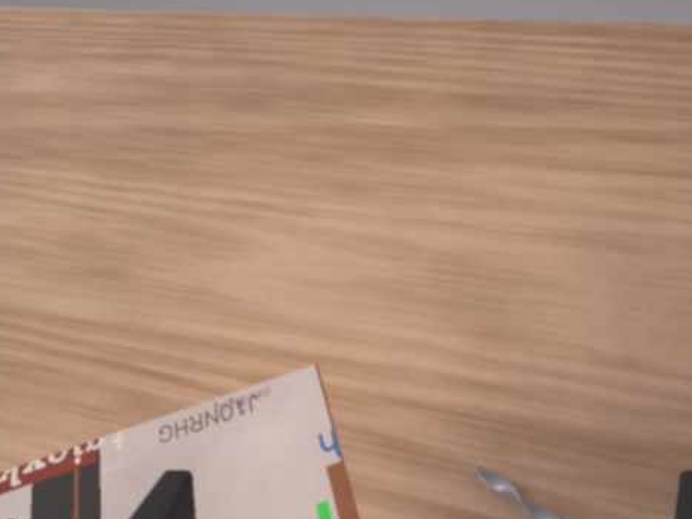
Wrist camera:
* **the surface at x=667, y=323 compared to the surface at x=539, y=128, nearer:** the surface at x=667, y=323
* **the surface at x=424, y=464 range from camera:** 0.19 m
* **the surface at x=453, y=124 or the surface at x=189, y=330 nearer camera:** the surface at x=189, y=330
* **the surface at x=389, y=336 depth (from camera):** 0.22 m
